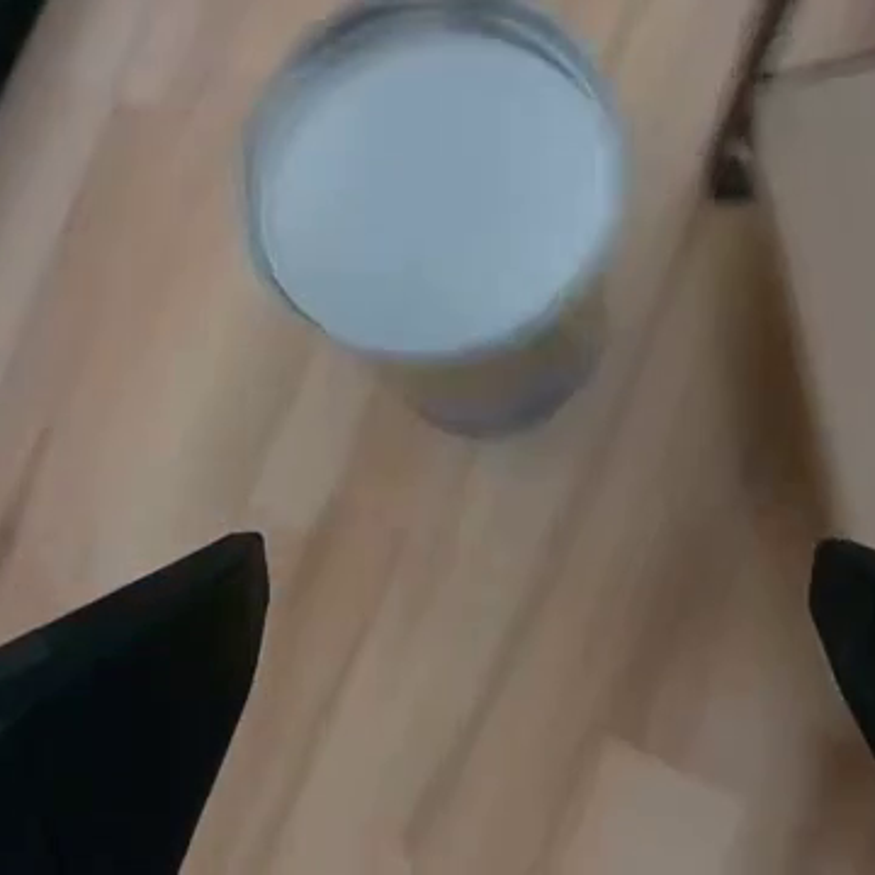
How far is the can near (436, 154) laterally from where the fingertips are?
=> Left: 1.9 centimeters.
